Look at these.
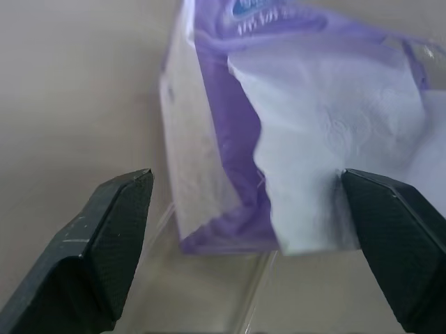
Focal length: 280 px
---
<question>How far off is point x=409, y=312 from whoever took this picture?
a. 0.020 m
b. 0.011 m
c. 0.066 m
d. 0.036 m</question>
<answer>c</answer>
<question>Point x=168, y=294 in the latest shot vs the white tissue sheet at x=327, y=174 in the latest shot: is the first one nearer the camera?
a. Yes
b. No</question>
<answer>b</answer>
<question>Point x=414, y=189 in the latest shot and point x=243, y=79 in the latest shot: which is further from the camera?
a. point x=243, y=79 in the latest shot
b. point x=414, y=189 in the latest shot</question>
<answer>a</answer>
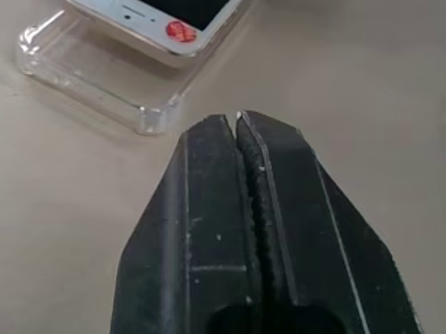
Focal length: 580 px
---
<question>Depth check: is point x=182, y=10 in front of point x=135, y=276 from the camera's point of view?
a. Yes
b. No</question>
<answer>b</answer>
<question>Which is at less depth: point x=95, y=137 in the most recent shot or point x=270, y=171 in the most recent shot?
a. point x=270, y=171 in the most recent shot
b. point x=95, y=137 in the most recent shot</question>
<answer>a</answer>
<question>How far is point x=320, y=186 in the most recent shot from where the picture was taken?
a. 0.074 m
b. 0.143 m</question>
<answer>a</answer>
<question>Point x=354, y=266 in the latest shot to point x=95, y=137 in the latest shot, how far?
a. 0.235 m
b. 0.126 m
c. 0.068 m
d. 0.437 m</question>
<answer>b</answer>
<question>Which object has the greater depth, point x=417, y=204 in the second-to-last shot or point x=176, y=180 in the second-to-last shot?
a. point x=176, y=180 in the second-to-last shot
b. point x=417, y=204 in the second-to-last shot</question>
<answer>a</answer>
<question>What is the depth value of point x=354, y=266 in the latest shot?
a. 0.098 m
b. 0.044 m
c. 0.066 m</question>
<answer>c</answer>
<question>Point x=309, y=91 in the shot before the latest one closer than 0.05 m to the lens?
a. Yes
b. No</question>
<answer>b</answer>
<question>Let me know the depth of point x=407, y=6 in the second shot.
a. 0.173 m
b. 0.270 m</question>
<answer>b</answer>
